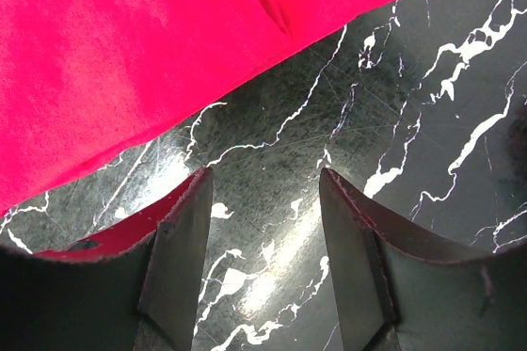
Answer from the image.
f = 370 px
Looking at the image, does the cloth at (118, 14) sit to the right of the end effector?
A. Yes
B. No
B.
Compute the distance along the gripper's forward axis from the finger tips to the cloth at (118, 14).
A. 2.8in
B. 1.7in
A.
